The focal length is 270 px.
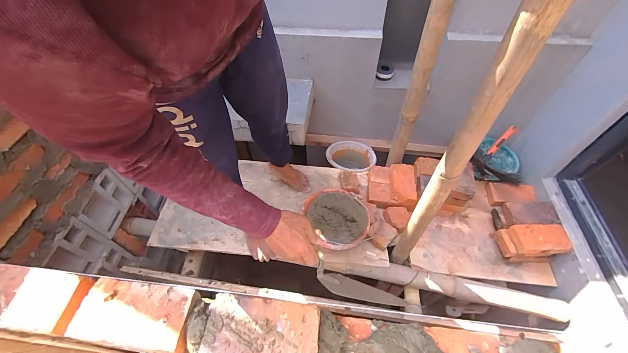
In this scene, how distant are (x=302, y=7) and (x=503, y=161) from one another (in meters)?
1.16

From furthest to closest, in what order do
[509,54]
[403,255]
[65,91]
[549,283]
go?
[549,283], [403,255], [509,54], [65,91]

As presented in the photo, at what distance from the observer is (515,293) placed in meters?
1.13

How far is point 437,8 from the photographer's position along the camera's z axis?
0.73 m

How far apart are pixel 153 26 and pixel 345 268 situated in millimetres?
1027

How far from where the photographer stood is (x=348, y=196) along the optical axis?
3.458 ft

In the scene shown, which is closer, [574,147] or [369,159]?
[574,147]

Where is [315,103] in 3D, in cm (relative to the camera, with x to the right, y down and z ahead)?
(0.8, -36.7, 138.0)

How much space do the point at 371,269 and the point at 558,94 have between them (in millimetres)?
1010

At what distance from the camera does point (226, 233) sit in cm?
110.5

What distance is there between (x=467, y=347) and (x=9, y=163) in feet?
3.76

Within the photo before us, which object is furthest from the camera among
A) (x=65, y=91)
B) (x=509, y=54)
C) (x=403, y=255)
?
(x=403, y=255)

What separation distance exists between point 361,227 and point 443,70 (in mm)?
934

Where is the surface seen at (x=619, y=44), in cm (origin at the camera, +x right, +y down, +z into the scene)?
(95.0, -41.2, 85.6)

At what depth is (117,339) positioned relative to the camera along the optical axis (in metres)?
0.46

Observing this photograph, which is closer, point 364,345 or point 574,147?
point 364,345

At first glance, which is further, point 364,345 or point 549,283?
point 549,283

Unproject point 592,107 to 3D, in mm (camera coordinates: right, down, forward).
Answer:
(955, -237, 944)

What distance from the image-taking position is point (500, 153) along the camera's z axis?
1378mm

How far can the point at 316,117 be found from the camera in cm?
143.6

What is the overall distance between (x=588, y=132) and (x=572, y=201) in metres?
0.31

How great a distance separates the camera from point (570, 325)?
102.4cm

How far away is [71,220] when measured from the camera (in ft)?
2.90
